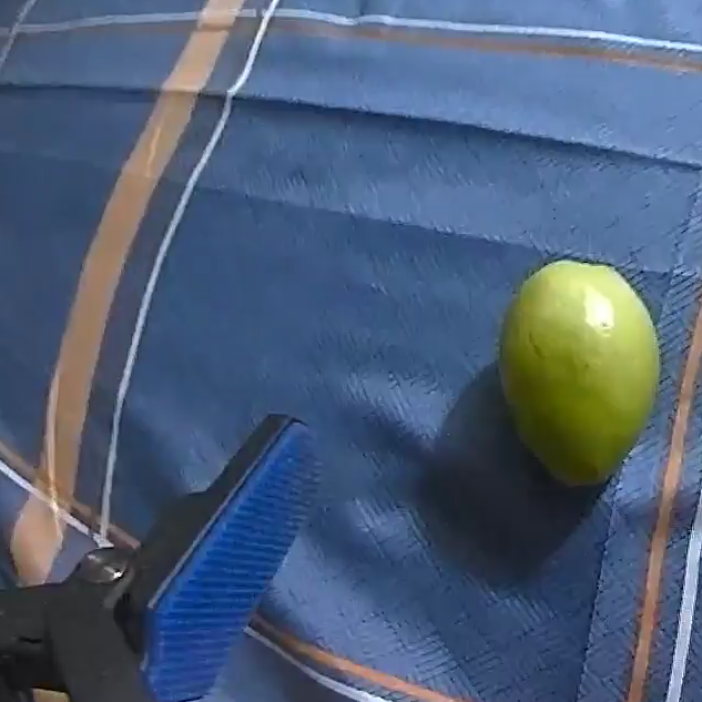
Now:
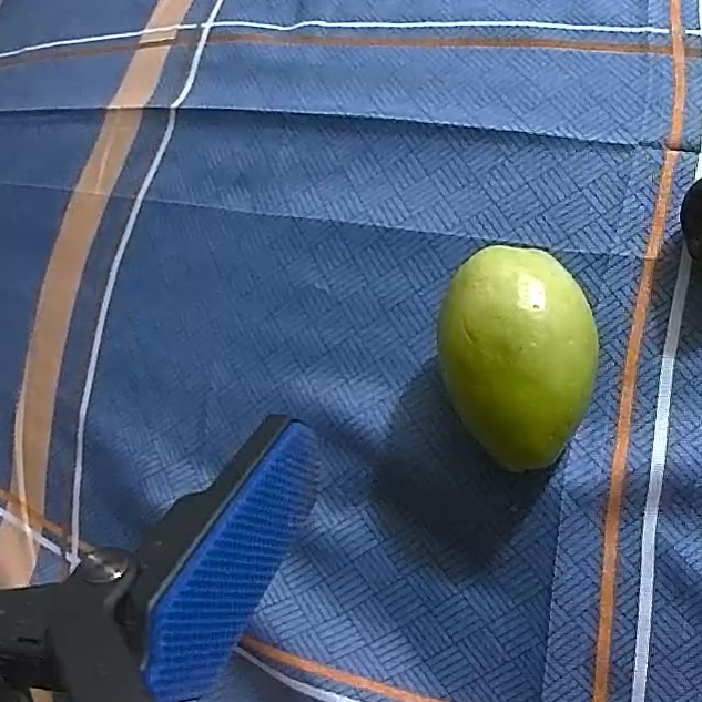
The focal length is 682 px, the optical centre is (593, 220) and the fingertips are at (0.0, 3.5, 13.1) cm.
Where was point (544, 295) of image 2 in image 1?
[612, 313]
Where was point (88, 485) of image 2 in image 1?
[121, 468]
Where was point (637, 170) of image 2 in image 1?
out of view
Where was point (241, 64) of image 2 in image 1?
[301, 55]
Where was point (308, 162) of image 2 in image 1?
[369, 160]
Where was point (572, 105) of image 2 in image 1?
[641, 121]
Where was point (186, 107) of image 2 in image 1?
[243, 94]
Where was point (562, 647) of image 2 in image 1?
[600, 658]
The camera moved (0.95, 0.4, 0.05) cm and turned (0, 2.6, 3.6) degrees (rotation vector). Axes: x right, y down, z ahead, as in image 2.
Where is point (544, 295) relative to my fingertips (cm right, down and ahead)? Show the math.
Same point in image 1: (612, 313)
Lens distortion: small
Corrected for the turn = (612, 313) rotated by (0, -2.6, -3.6) degrees = (587, 313)
Shift in x = 587 − 544 = 43 px
Pixels from centre = 587 − 593 = -6 px
Depth = (focal length × move right − pixels from centre × move ahead) / shift = (682 × 0.95 − (-6) × 0.05) / 43 = (647.9 − (-0.3)) / 43 = 648.2 / 43 = 15.1 cm
Right of the camera = (x − centre x) × depth / focal length = (544 − 593) × 15.1 / 682 = -1.1 cm
Down from the camera = (y − centre y) × depth / focal length = (295 − 220) × 15.1 / 682 = 1.7 cm
From the fingertips = (right, down, depth) − fingertips = (-1.1, 1.7, 15.1) − (0.0, 3.5, 13.1) = (-1.1, -1.8, 2.0) cm
Between the fingers? no
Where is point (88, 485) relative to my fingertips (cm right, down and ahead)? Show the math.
Same point in image 1: (121, 468)
Lens distortion: too large to triangulate
Estimated depth ≈ 17.2 cm
Right of the camera ≈ -17.2 cm
Down from the camera ≈ 9.0 cm
From the fingertips = (right, down, depth) − fingertips = (-17.2, 9.0, 17.2) − (0.0, 3.5, 13.1) = (-17.2, 5.5, 4.1) cm
Between the fingers? no
